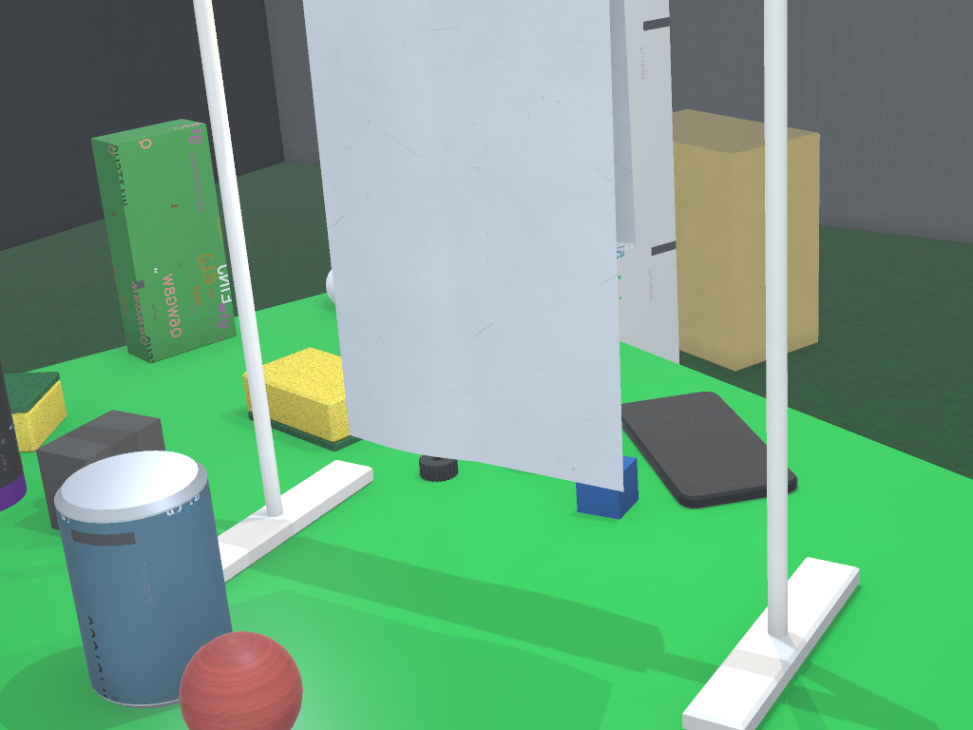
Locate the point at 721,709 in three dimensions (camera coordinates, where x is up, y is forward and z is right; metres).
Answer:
(-0.157, 0.663, 0.107)

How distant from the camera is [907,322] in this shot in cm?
344.9

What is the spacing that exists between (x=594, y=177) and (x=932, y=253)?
11.358ft

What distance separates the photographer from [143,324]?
117.5 centimetres

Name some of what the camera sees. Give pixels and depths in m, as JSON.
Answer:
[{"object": "can", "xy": [143, 571], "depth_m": 0.689}, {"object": "ball", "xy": [240, 685], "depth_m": 0.648}]

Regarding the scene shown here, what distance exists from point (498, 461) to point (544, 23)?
0.229 m

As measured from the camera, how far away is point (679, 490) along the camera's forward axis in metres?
0.881

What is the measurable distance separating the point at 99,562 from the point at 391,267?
0.680 ft

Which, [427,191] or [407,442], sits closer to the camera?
[427,191]

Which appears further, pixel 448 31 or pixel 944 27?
pixel 944 27

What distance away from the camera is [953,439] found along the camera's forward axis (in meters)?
2.829

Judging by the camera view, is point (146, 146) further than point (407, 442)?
Yes

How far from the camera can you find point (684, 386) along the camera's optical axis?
3.465 ft

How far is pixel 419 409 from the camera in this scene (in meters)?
0.772

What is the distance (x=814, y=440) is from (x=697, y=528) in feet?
0.471

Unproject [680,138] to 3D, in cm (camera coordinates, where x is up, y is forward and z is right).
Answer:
(50.5, 323.8, 43.3)

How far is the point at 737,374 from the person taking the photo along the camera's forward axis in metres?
3.223

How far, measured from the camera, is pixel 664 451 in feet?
3.066
